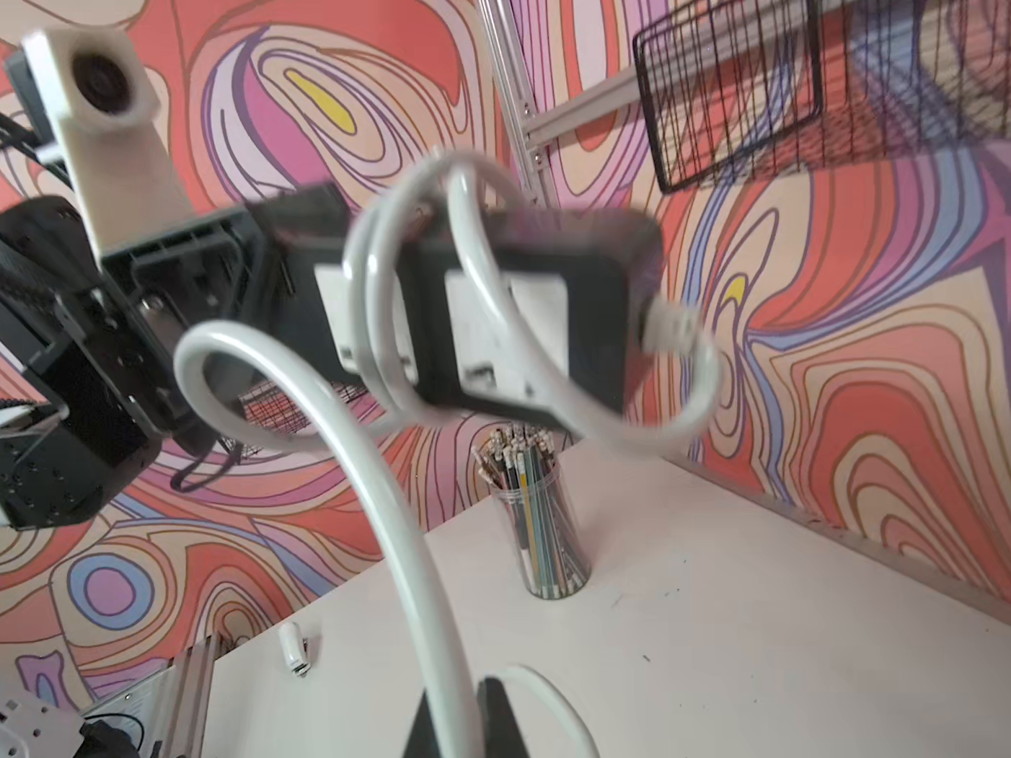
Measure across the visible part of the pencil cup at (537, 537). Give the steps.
Actual size ≈ 7.1 cm
Endpoints: (515, 545), (575, 526)
Apparent size = sqrt((575 - 515)^2 + (545 - 526)^2) = 63 px
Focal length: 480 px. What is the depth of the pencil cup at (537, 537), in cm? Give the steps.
Distance = focal length * actual size / apparent size = 480 * 7.1 / 63 = 54.1 cm
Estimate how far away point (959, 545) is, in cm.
43.4
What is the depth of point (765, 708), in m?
0.394
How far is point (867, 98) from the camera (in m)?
0.365
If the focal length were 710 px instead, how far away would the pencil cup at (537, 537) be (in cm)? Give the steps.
Distance = focal length * actual size / apparent size = 710 * 7.1 / 63 = 80.0 cm
